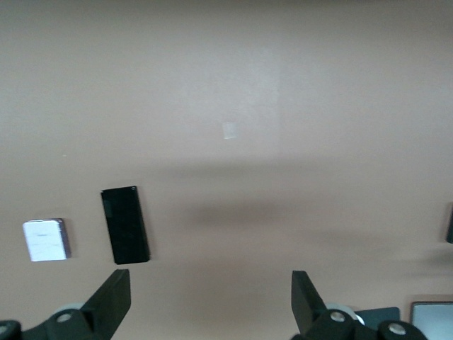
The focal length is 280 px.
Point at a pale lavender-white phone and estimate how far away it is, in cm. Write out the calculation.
Location: (46, 240)
Opposite edges: (26, 242), (67, 237)
Apparent size = sqrt((67 - 26)**2 + (242 - 237)**2) = 41 px
Real size ~ 8.2 cm
Distance from the camera = focal length * real size / apparent size = 280 * 8.2 / 41 = 56.0 cm
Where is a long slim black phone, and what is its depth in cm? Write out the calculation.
Location: (125, 224)
Opposite edges: (118, 187), (133, 262)
Apparent size = sqrt((133 - 118)**2 + (262 - 187)**2) = 76 px
Real size ~ 15.8 cm
Distance from the camera = focal length * real size / apparent size = 280 * 15.8 / 76 = 58.2 cm
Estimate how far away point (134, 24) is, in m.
0.49
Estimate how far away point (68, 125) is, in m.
0.52
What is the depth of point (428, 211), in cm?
53.1
